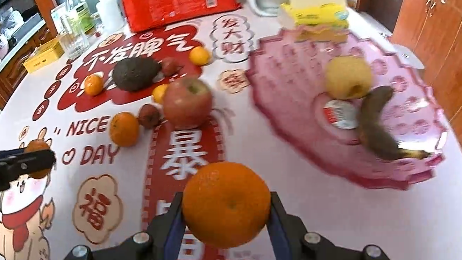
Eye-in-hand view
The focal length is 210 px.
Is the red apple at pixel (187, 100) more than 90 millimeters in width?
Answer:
no
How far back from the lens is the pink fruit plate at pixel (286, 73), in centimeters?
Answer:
27.7 centimeters
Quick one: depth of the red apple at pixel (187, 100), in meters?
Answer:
0.236 meters
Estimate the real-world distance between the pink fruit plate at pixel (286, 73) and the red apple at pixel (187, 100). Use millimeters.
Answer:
142 millimeters
